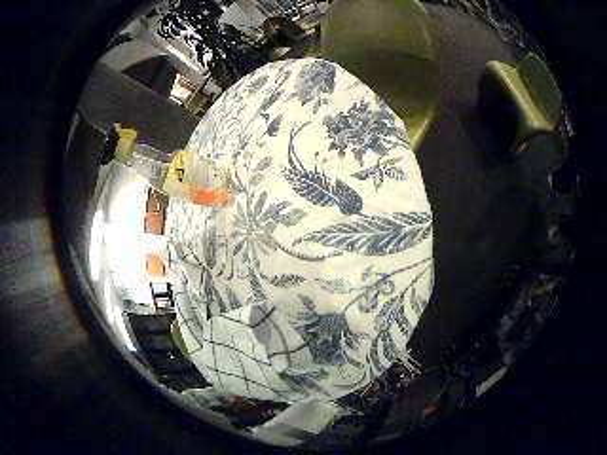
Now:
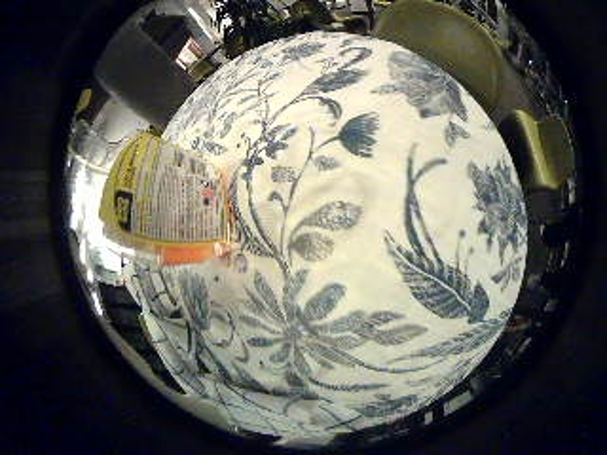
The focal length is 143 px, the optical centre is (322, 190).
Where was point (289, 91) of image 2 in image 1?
[250, 115]
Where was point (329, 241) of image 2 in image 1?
[261, 175]
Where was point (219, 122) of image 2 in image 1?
[219, 141]
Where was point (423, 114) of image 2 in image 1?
[304, 103]
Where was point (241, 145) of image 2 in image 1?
[231, 149]
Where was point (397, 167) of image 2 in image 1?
[287, 134]
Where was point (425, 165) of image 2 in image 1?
[299, 128]
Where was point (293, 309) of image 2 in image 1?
[249, 213]
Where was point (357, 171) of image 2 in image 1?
[272, 143]
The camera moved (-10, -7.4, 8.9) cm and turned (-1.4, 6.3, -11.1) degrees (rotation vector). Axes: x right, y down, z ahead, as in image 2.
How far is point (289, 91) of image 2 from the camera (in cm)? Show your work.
Same point in image 1: (250, 115)
Lens distortion: too large to triangulate
Depth by eye ≈ 13.4 cm
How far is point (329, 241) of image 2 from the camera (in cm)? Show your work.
Same point in image 1: (261, 175)
Lens distortion: small
Without the rotation = (261, 175) rotated by (1.4, -6.3, 11.1) degrees = (246, 157)
Disparity in y = 157 - 241 = -84 px
Pixels from centre = 157 - 190 = -33 px
Depth = (focal length × move down - pixels from centre × move ahead) / disparity = (143 × (-7.4) - (-33) × 8.9) / (-84) = (-1058.2 - (-293.7)) / (-84) = -764.5 / (-84) = 9.1 cm
